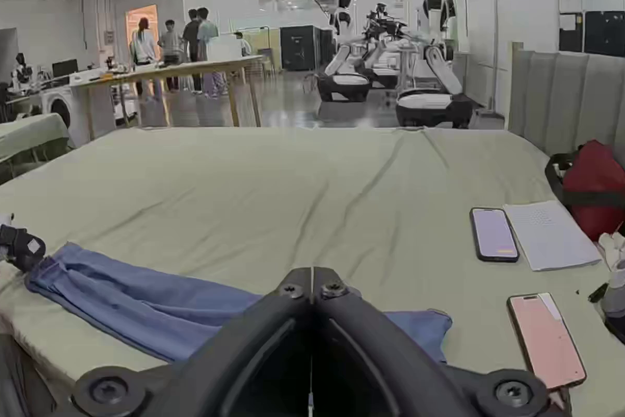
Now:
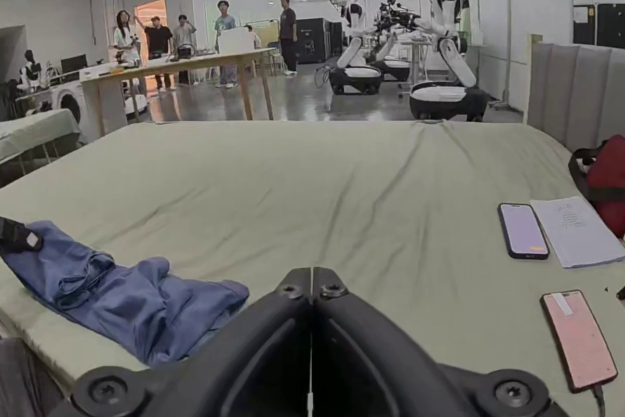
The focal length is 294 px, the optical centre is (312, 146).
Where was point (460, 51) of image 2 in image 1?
[446, 59]
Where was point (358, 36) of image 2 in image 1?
[346, 43]
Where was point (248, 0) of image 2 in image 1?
[238, 7]
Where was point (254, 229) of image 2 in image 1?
[231, 231]
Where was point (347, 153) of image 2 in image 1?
[326, 159]
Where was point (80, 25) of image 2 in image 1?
[72, 29]
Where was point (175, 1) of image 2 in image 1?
[166, 7]
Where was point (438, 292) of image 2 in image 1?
[404, 292]
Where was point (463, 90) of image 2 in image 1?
[448, 98]
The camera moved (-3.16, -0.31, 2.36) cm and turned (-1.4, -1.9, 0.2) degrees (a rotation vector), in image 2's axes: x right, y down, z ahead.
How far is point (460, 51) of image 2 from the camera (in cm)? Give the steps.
In image 1: (446, 59)
Lens distortion: too large to triangulate
Depth ≈ 234.4 cm
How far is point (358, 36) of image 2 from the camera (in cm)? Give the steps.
In image 1: (346, 43)
Lens distortion: small
Without the rotation = (346, 43) rotated by (1.4, 1.9, -0.2) degrees = (356, 34)
Parallax in x = 356 − 358 = -2 px, too small to triangulate
Depth ≈ 373.7 cm
